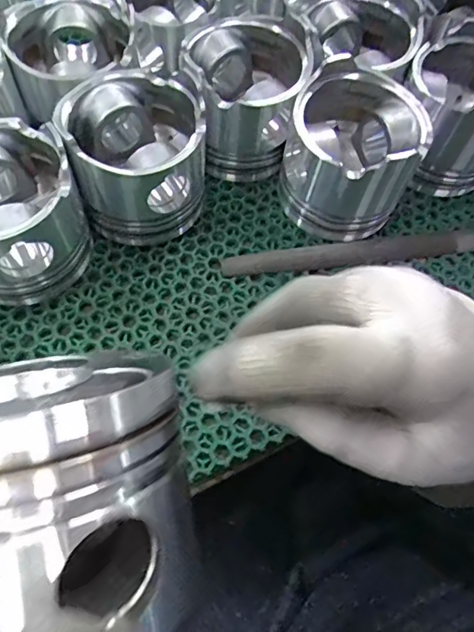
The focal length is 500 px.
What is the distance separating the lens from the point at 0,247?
300 millimetres

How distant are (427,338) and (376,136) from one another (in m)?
0.24

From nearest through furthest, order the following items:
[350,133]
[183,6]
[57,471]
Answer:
[57,471] < [350,133] < [183,6]

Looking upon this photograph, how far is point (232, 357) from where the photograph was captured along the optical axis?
0.512 feet

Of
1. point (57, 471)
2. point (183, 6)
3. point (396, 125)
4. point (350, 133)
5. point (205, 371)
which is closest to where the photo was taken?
point (57, 471)

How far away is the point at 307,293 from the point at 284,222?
22.2 cm

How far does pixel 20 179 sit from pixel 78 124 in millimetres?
53

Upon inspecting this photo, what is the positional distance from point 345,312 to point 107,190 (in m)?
0.22

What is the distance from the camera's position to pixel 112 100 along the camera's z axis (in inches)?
13.13

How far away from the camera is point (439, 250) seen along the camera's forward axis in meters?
0.37

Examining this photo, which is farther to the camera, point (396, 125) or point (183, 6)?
point (183, 6)

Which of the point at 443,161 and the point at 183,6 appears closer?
the point at 443,161

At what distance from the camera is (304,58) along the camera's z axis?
34.8 centimetres

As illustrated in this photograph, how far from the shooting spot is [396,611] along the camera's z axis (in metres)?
0.32

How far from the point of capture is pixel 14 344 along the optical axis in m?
0.33

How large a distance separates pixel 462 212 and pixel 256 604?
0.35 metres

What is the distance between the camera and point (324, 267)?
0.36 meters

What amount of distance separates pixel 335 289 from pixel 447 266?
9.43 inches

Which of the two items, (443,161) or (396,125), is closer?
(396,125)

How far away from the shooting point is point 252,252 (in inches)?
14.51

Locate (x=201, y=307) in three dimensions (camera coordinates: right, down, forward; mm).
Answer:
(-25, -6, 347)

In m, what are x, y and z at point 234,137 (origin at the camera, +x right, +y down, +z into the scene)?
(-0.002, -0.133, 0.372)

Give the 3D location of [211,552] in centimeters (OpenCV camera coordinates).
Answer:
(-2.0, 18.8, 39.9)
